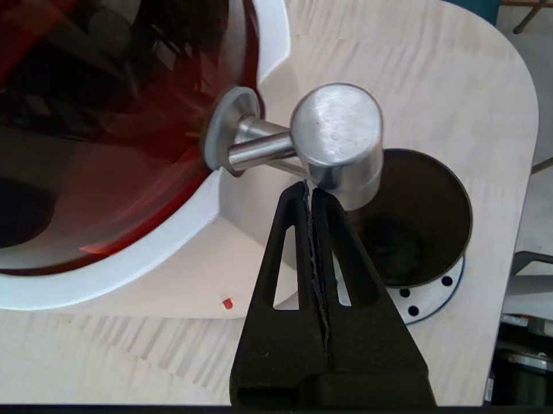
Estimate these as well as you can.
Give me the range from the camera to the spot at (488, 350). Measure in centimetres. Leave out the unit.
31.0

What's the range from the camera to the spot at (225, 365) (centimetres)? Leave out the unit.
35.5

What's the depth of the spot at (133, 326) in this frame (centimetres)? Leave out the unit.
39.0

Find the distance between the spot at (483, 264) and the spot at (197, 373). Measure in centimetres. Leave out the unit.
28.2

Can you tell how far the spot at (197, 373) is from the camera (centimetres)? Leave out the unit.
36.0

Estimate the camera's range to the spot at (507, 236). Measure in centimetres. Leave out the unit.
33.2

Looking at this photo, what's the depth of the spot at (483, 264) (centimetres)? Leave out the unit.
33.0

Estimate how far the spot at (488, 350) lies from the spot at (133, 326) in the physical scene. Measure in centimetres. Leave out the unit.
33.5

